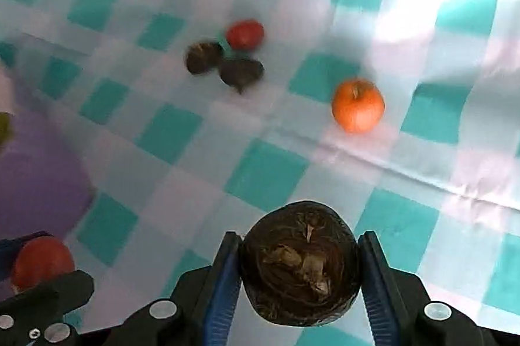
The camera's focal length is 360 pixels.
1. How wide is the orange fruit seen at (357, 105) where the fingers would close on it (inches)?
1.7
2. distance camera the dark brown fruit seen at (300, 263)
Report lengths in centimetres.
10.6
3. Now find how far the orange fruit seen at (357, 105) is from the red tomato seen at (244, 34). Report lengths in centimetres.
14.6
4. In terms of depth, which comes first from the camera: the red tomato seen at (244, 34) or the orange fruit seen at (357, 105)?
orange fruit
